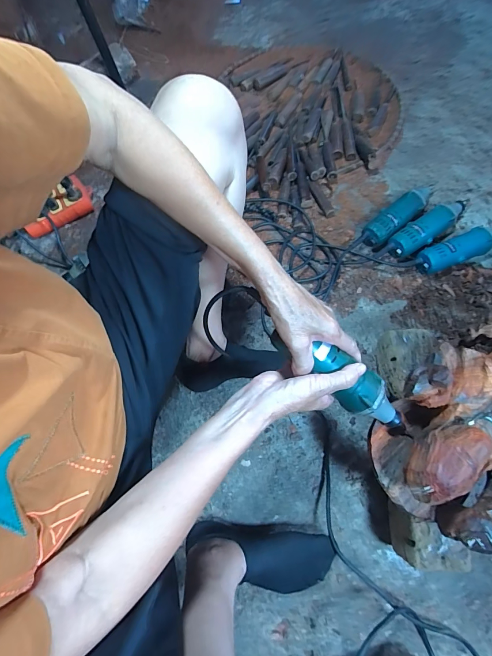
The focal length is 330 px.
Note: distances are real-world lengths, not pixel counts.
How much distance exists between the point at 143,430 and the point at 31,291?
0.700 feet

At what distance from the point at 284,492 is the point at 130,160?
527mm

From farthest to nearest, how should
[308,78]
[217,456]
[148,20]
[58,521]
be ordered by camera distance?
[148,20], [308,78], [217,456], [58,521]

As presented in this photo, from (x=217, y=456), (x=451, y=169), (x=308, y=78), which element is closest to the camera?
(x=217, y=456)

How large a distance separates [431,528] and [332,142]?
2.709 ft

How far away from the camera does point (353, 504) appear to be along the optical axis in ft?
1.81

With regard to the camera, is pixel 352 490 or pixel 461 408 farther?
pixel 352 490

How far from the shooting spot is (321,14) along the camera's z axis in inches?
43.32

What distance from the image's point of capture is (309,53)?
0.97m

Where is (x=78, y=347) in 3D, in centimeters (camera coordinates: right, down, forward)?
(-14.5, 1.7, 28.7)

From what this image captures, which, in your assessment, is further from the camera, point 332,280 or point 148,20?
point 148,20

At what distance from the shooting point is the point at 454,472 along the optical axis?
1.115 feet

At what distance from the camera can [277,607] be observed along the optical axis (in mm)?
496

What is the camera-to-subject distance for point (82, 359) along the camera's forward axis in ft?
0.97

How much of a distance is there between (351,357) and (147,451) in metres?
0.27

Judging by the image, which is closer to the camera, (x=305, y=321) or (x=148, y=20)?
(x=305, y=321)

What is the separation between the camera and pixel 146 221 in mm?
380

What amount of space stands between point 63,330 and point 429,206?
802 millimetres

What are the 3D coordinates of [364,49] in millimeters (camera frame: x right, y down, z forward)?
(364, -851, 1018)

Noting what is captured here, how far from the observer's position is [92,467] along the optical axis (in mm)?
296

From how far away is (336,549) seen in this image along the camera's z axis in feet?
1.60

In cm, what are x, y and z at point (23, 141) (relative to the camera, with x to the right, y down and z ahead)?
(-14.2, -11.9, 21.2)

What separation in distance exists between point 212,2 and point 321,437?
1.41 metres
